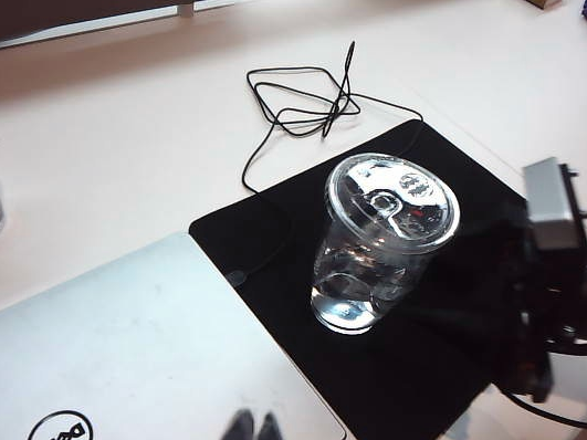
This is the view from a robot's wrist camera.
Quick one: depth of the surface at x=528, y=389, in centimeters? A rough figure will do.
33 cm
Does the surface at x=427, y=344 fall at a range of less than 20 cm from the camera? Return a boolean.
false
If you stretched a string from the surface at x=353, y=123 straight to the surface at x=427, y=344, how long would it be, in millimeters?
318 mm
